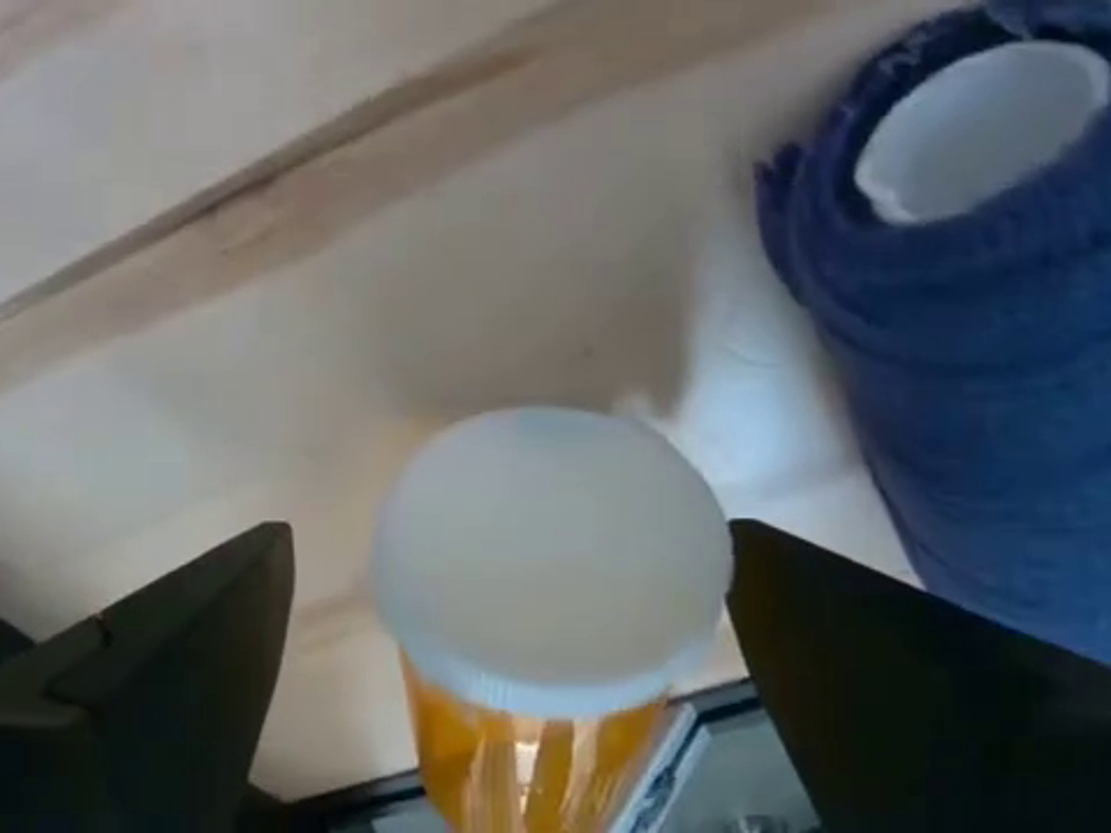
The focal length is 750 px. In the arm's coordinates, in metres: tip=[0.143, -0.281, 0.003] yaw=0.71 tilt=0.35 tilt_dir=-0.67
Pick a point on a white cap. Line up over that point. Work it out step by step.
White cap: at (552, 607)
Going straight down, the gripper lands at: (518, 554)
Offset right in the image ≈ 0.002 m
Offset up in the image ≈ 0.009 m (measured in the arm's xy plane; from this camera angle, the point appears below the landing spot)
Image right, in the arm's axes = (cos(yaw), sin(yaw)) = (cos(0.71), sin(0.71)) = (0.758, 0.652)
Image up, in the arm's axes = (-sin(yaw), cos(yaw)) = (-0.652, 0.758)
Move = offset right * image right + offset up * image up = 0.002 * (0.758, 0.652) + 0.009 * (-0.652, 0.758) = (-0.004, 0.008) m
Goal = tip + move = (0.143, -0.281) + (-0.004, 0.008) = (0.139, -0.273) m
Length of the move = sqrt((-0.004)^2 + 0.008^2) = 0.009 m
Lined up already (within 0.02 m)? 0.009 < 0.02, so yes
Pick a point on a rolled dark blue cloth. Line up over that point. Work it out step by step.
Rolled dark blue cloth: at (1001, 325)
Going straight down, the gripper lands at: (518, 554)
Offset right in the image ≈ 0.049 m
Offset up in the image ≈ 0.041 m
Image right, in the arm's axes = (cos(yaw), sin(yaw)) = (cos(0.71), sin(0.71)) = (0.758, 0.652)
Image up, in the arm's axes = (-sin(yaw), cos(yaw)) = (-0.652, 0.758)
Move = offset right * image right + offset up * image up = 0.049 * (0.758, 0.652) + 0.041 * (-0.652, 0.758) = (0.010, 0.063) m
Goal = tip + move = (0.143, -0.281) + (0.010, 0.063) = (0.153, -0.218) m
Length of the move = sqrt(0.010^2 + 0.063^2) = 0.064 m
Lined up already (within 0.02 m)? 0.064 >= 0.02, so no
